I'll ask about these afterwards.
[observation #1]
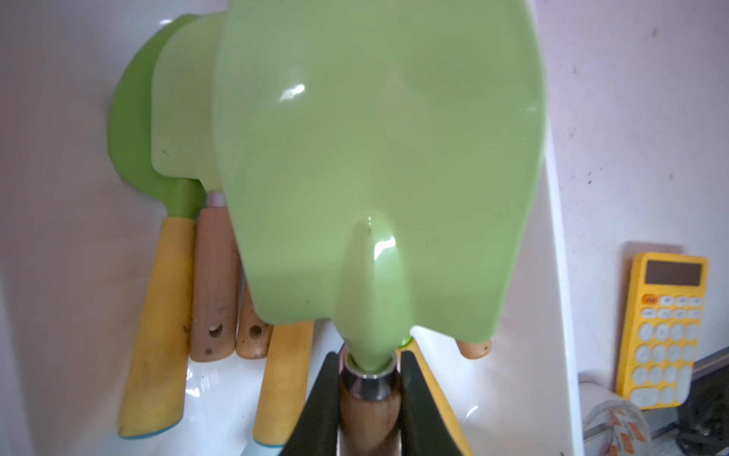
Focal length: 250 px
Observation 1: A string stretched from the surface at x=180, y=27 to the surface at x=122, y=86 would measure 4.5 centimetres.
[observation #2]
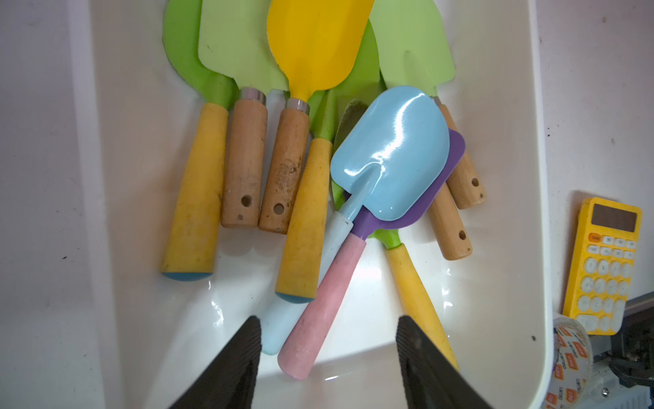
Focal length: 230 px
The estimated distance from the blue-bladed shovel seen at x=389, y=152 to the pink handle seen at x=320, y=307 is 11.2 centimetres.
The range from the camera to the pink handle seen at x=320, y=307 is 15.9 centimetres.
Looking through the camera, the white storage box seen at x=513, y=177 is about 16.2 centimetres away.
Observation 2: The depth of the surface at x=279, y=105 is 17.2 centimetres.
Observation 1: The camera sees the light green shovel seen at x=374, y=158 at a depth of 5.3 centimetres.
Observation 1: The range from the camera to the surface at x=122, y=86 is 13.8 centimetres.
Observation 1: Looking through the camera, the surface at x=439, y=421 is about 6.3 centimetres away.
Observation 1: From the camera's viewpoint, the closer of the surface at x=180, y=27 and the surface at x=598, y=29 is the surface at x=180, y=27.
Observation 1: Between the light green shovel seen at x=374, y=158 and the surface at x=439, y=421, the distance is 6.2 centimetres.
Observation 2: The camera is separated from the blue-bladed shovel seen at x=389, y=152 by 15.7 centimetres.
